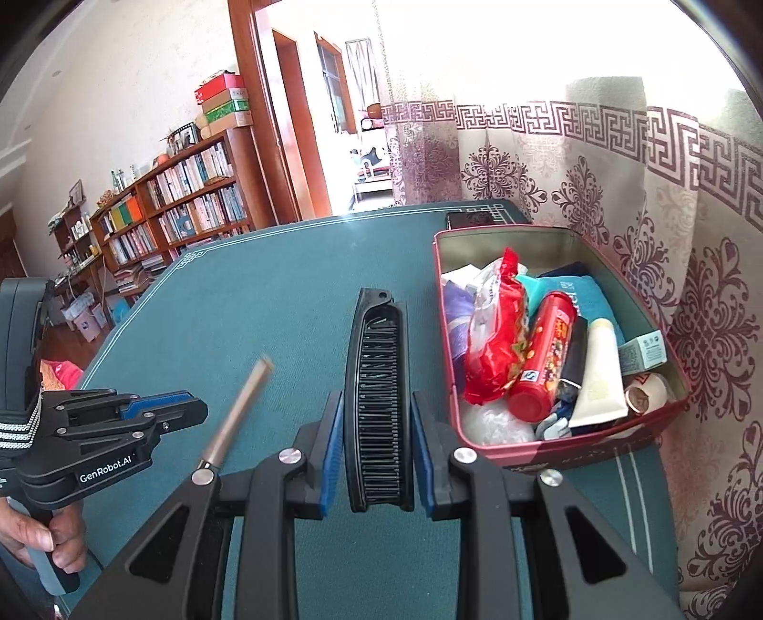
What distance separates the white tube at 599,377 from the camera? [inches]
It's 6 inches away.
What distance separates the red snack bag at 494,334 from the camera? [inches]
It's 6 inches away.
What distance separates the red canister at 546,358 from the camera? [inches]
It's 6 inches away.
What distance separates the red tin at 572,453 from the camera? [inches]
It's 5 inches away.
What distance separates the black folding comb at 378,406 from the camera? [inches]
It's 4 inches away.
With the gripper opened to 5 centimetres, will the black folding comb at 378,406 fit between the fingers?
yes
